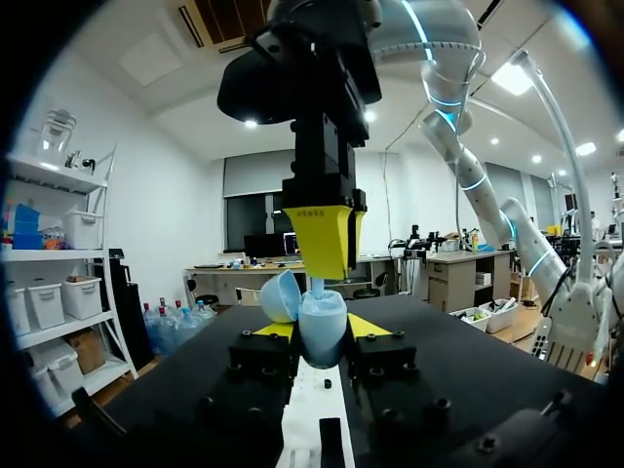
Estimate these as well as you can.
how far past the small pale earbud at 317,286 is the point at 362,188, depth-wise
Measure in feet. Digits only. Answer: 9.6
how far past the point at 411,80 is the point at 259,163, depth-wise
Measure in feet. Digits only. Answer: 5.3
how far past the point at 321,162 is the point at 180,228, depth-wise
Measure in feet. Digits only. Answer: 7.1
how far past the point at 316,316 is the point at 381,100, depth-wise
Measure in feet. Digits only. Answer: 5.7
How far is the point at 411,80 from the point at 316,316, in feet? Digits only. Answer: 7.4
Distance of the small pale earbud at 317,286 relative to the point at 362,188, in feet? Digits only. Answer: 10.2
